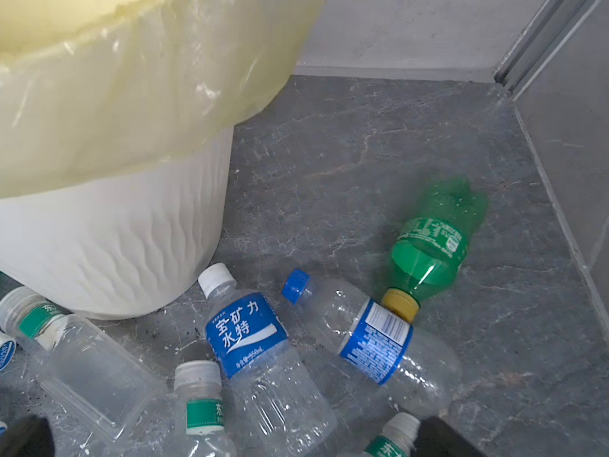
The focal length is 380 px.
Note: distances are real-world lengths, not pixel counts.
pixel (242, 5) ↔ pixel (381, 447) distance: 30.9 centimeters
pixel (242, 5) or pixel (381, 447) nearer camera: pixel (242, 5)
depth order pixel (204, 362) vs pixel (19, 272) - farther: pixel (204, 362)
nearer item, pixel (393, 142) vs pixel (163, 224): pixel (163, 224)
pixel (393, 193) distance from viewpoint: 47.8 centimeters
3D distance between pixel (393, 142) and pixel (204, 362): 34.8 centimeters
pixel (163, 224) ↔ pixel (393, 193) distance: 31.6 centimeters
